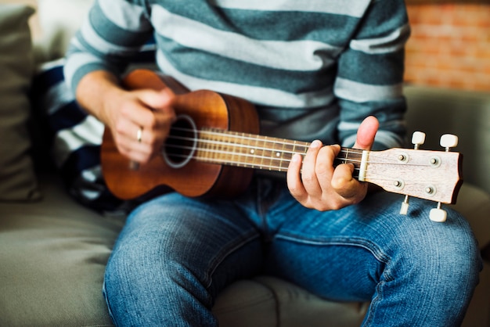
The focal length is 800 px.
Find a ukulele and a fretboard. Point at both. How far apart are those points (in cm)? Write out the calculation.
Ukulele: at (239, 148), depth ≈ 112.7 cm
Fretboard: at (254, 150), depth ≈ 110.6 cm
Offset across the image ≈ 2.1 cm
Depth offset = 112.7 − 110.6 = 2.1 cm
Distance = √(offset across the image² + depth offset²) = √(2.1² + 2.1²) = 3.0 cm
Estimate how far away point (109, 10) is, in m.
1.281
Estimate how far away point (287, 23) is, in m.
1.187
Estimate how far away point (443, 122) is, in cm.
143.4
